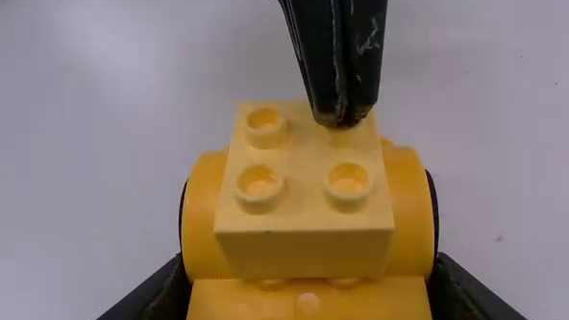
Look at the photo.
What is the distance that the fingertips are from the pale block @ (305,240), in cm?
3.1
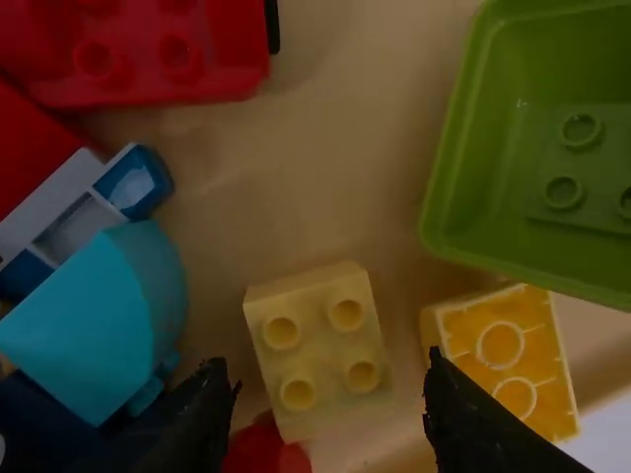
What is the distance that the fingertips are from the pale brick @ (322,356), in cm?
0.6
